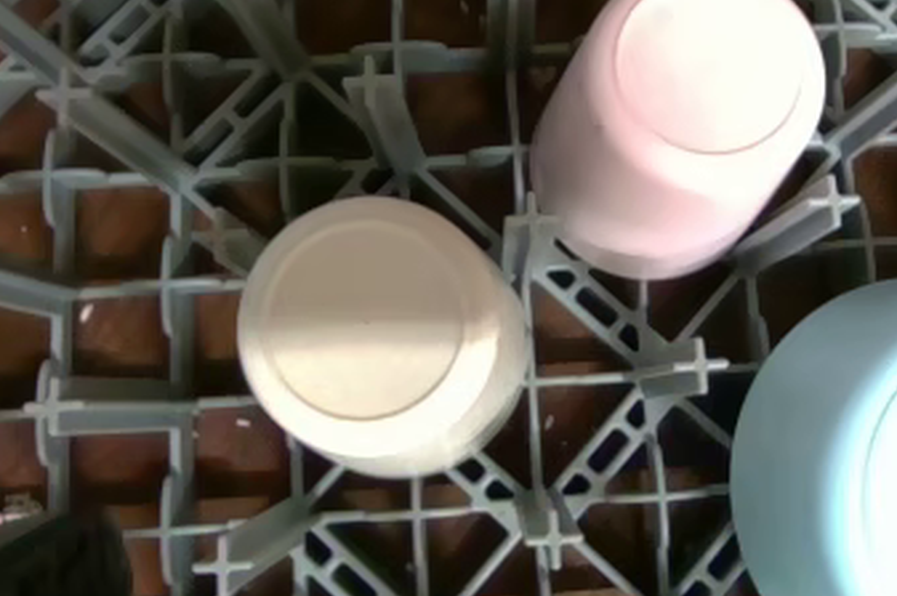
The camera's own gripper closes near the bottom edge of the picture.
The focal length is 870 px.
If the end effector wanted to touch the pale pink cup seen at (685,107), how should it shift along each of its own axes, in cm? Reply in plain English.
In the end effector's own frame, reaching the pale pink cup seen at (685,107) takes a move of 3.3 cm to the right, 2.0 cm up and 12.6 cm forward.
